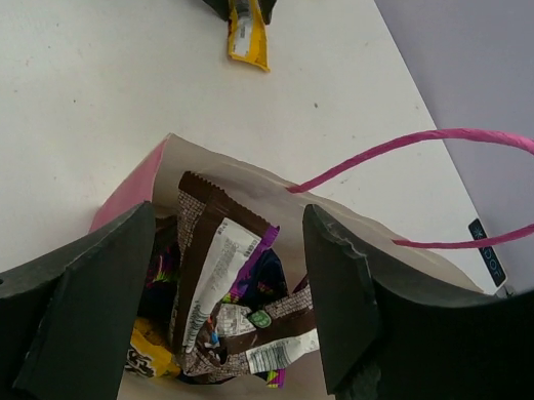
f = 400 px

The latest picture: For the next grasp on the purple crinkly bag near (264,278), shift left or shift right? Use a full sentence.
To reach the purple crinkly bag near (264,278), the hand has to go right.

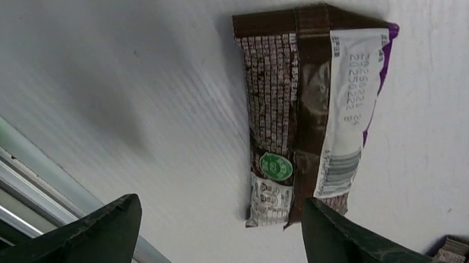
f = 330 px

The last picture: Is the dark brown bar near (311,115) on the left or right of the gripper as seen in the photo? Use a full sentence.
To center on the dark brown bar near (311,115), the arm must translate right.

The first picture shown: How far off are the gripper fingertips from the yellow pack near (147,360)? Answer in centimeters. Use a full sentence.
The yellow pack near (147,360) lies roughly 14.7 cm from the fingertips.

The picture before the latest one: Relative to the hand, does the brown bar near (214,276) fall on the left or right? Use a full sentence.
To bring the tool in line with the brown bar near (214,276), nudge it left.

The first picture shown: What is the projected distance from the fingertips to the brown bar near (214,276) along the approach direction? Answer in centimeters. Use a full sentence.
Projected onto the approach axis, the distance from the fingertips to the brown bar near (214,276) comes to 1.0 cm.

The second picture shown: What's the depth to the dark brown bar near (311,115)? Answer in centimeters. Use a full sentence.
The dark brown bar near (311,115) is at a depth of 13.0 cm.

